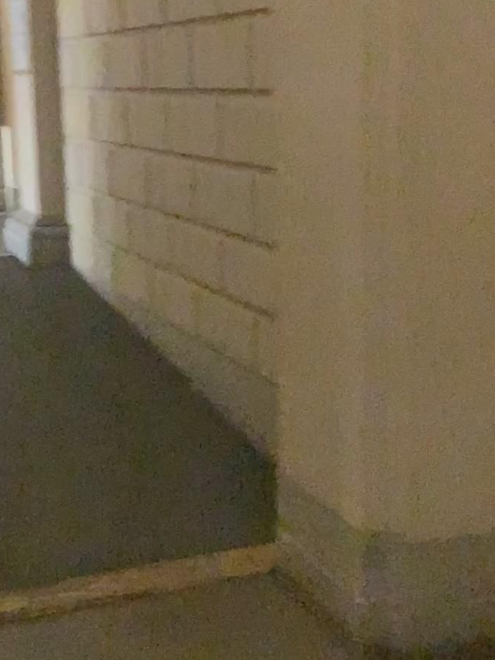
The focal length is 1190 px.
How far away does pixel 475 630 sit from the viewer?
3166 mm

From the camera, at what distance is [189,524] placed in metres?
3.94

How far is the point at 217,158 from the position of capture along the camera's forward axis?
4486 mm

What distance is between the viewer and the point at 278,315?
3.35 meters

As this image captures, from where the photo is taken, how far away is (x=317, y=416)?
10.7 feet

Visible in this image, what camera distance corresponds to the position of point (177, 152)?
4.94 meters

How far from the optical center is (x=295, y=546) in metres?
3.49

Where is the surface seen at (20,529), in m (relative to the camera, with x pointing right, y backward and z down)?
(-0.74, -3.87, 0.65)

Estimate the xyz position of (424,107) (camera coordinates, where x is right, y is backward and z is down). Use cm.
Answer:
(43, -290, -54)

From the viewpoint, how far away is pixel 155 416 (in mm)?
4823

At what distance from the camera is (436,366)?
3032 millimetres
